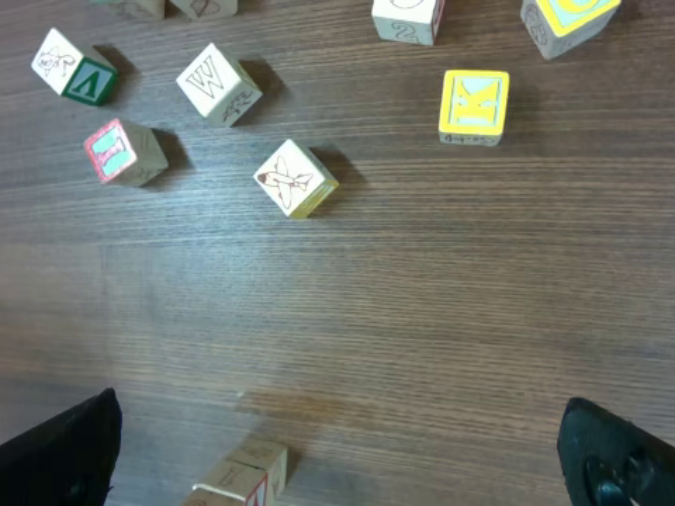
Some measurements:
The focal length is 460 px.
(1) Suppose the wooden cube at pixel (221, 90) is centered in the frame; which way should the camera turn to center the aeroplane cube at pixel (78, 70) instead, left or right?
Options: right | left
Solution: left
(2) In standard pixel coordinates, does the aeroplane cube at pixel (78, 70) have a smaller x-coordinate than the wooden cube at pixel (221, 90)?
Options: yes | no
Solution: yes
